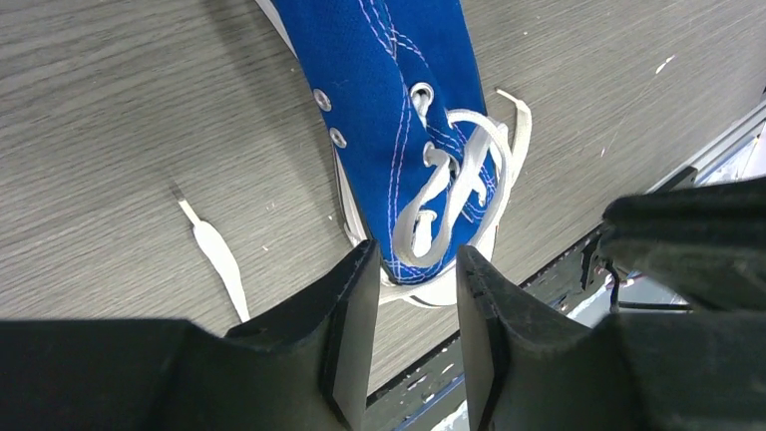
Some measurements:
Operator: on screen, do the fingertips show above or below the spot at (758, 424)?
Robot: above
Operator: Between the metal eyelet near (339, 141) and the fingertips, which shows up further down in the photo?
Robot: the fingertips
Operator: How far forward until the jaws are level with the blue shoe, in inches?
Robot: 1.2 in
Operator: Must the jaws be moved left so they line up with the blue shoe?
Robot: yes
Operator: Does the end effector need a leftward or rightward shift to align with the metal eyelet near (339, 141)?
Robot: left
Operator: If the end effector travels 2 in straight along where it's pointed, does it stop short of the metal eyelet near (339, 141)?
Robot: no
